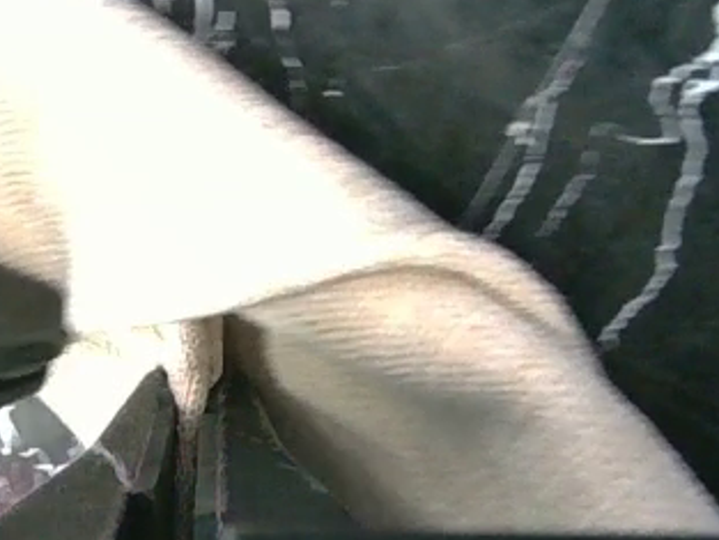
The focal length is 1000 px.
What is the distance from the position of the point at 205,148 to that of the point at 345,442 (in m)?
0.041

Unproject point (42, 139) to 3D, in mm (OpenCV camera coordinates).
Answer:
(-41, -17, 125)

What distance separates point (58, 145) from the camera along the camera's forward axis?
0.411 ft

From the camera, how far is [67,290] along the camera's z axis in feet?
0.435

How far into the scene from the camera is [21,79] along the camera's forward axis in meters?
0.124

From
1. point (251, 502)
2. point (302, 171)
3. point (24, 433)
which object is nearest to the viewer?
point (251, 502)

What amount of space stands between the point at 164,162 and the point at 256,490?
0.045 metres

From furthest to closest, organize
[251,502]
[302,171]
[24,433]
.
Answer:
[24,433]
[302,171]
[251,502]

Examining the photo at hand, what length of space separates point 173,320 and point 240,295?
14mm

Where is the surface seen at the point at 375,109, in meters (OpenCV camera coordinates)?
(0.001, -0.019, 0.117)

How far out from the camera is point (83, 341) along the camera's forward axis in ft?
0.460

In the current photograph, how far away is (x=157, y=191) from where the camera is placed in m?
0.121

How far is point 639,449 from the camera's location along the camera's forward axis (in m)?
0.099

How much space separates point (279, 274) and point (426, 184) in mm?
19

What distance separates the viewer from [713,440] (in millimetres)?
95

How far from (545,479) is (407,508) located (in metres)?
0.022

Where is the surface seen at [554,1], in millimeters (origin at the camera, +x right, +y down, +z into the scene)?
(18, -25, 94)

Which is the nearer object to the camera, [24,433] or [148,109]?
[148,109]

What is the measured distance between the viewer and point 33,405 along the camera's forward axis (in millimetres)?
247

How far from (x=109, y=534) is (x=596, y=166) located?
0.055 metres

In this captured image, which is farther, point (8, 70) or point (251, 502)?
point (8, 70)

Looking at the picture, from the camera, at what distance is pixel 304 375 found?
0.415ft
